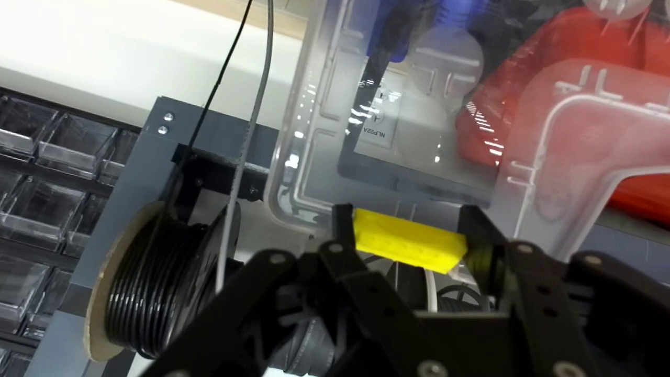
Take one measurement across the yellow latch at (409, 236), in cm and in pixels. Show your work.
Actual size ≈ 1.8 cm
Edge pixels: (402, 263), (413, 222)
Size in pixels = √((413 - 402)² + (263 - 222)²) = 42 px
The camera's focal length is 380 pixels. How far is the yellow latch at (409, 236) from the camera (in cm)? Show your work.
Depth = focal length · actual size / size in pixels = 380 · 1.8 / 42 = 16.3 cm
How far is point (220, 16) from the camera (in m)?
0.549
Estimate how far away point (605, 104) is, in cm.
17.2
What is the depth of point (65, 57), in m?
0.504
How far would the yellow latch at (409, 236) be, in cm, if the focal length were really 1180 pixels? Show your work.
Depth = focal length · actual size / size in pixels = 1180 · 1.8 / 42 = 50.6 cm
